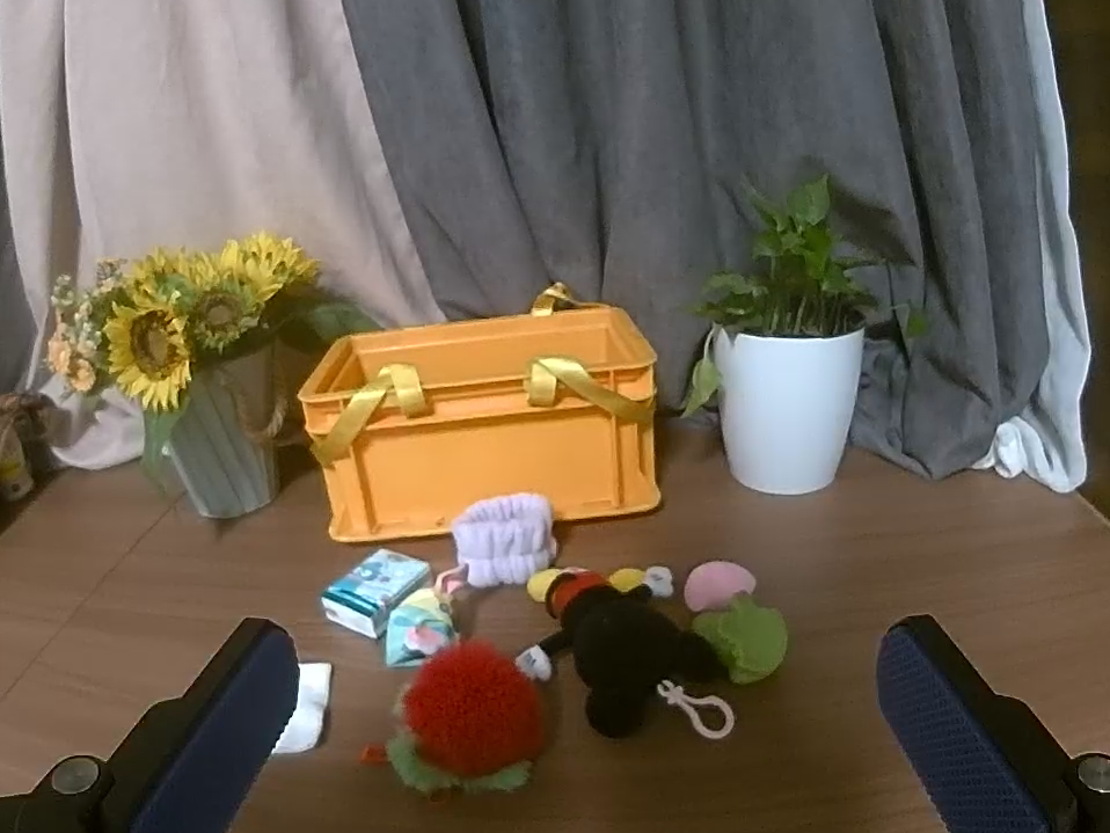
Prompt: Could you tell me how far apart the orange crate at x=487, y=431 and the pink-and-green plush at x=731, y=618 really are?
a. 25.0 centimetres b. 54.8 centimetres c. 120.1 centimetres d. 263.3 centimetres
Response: a. 25.0 centimetres

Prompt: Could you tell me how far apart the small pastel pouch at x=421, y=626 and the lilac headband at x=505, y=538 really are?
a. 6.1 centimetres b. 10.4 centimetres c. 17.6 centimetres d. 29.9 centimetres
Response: b. 10.4 centimetres

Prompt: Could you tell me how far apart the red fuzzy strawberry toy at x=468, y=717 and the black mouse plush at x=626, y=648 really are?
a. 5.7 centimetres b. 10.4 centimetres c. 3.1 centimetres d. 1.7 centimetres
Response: b. 10.4 centimetres

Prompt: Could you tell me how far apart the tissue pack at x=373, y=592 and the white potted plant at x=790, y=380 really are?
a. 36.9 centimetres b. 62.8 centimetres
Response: a. 36.9 centimetres

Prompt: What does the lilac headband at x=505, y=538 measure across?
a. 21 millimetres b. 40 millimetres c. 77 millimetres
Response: c. 77 millimetres

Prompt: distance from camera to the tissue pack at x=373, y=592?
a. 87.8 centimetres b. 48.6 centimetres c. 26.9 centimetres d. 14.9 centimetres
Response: b. 48.6 centimetres

